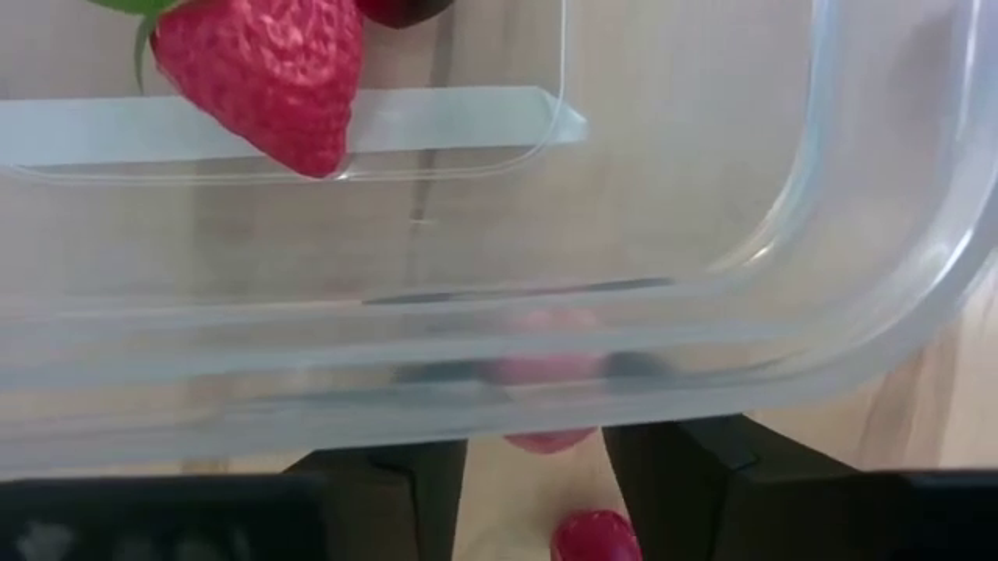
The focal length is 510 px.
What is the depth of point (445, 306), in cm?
11.1
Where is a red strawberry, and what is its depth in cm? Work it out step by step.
Location: (258, 56)
Edge pixels: (176, 88), (356, 88)
Size in pixels = 356 - 176 = 180 px
True size ≈ 2.7 cm
Depth = focal length * true size / size in pixels = 510 * 2.7 / 180 = 7.7 cm
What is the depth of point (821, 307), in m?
0.124
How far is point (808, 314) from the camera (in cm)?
12.3
